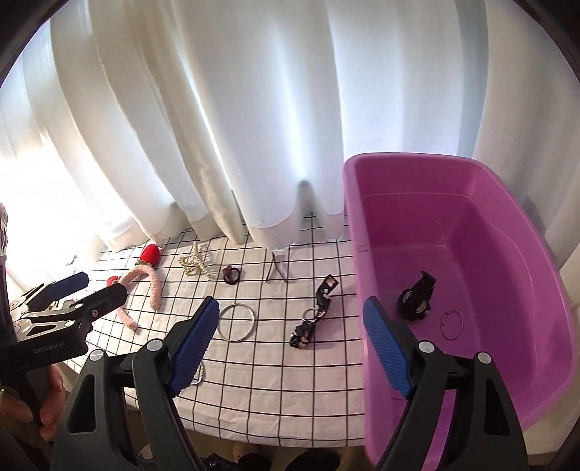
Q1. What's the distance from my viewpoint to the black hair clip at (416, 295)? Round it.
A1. I'd say 28 cm.

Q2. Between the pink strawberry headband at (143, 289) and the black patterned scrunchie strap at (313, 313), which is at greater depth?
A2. That's the pink strawberry headband.

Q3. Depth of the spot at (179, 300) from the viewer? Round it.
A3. It's about 40 cm away.

